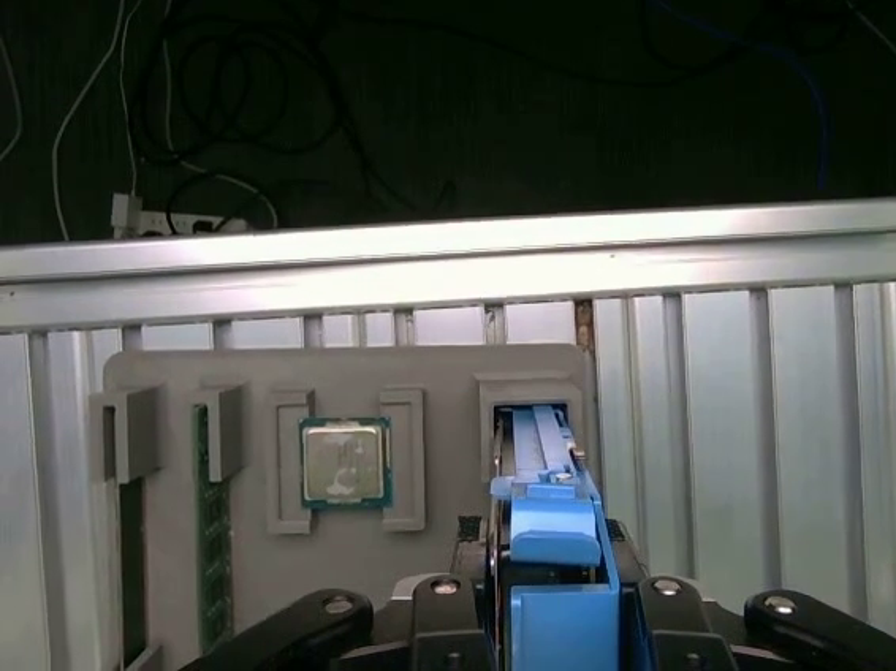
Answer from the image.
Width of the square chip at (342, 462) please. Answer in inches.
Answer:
1.4 in
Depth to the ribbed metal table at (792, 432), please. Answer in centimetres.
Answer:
28.7 cm
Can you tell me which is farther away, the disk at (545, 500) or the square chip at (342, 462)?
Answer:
the square chip
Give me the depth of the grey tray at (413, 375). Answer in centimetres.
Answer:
27.1 cm
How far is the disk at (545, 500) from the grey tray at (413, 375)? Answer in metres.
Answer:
0.142 m
